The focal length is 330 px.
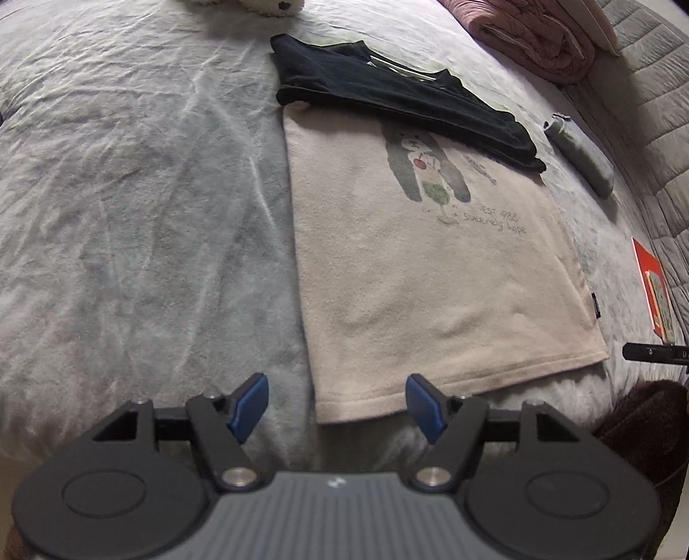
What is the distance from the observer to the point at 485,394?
0.232 m

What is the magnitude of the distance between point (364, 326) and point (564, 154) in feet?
2.046

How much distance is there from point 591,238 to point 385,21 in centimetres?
56.9

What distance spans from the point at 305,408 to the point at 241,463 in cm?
12.8

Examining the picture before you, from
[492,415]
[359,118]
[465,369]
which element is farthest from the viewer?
[359,118]

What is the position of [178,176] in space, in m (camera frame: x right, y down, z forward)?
(-0.123, -0.079, 0.218)

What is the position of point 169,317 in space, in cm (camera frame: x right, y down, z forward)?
(-10.4, 2.1, 17.7)

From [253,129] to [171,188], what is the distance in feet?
0.313

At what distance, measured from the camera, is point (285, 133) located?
27.2cm

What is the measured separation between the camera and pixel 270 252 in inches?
8.64

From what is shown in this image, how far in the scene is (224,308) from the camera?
7.54 inches

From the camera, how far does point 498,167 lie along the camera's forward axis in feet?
1.238

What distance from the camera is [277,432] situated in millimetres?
172

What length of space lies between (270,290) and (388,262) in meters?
0.091

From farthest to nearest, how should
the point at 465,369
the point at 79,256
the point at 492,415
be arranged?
the point at 465,369 > the point at 79,256 > the point at 492,415

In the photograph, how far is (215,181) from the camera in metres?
0.228

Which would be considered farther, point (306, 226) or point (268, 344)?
point (306, 226)

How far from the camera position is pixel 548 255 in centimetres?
34.1

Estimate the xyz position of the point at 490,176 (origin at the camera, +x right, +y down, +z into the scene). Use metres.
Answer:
(0.176, -0.126, 0.360)

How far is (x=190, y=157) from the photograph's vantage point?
0.749ft

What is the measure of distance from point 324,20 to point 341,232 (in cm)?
45.7

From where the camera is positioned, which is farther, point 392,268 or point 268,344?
point 392,268

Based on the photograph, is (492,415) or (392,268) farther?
(392,268)
